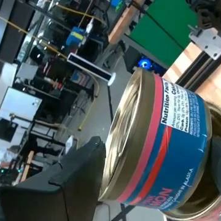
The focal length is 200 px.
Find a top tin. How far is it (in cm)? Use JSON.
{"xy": [163, 141], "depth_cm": 9.5}
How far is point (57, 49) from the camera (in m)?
3.893
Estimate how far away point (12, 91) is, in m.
4.243
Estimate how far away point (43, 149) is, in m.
4.035
